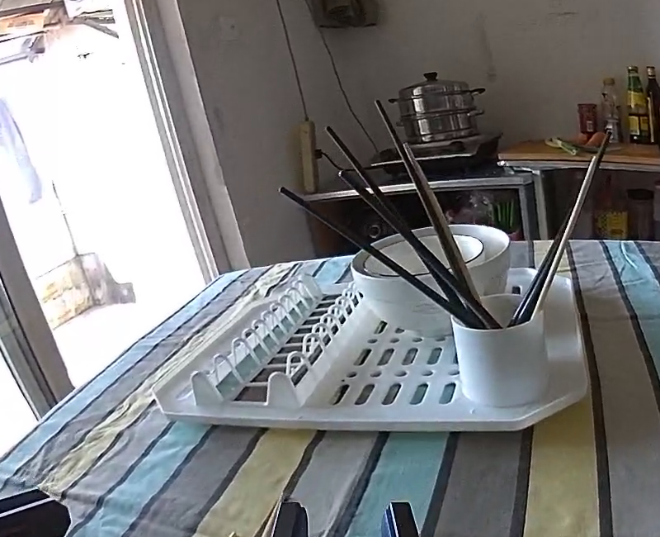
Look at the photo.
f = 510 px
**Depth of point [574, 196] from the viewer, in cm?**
It's about 147.3 cm away.

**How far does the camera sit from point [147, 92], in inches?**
It's 54.3 in away.

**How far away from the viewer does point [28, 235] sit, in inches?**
About 103.0 in.

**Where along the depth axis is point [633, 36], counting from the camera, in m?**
Looks like 1.313 m.

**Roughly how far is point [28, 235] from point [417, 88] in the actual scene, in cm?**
I get 231.9 cm.

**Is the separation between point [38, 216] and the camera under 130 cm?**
No

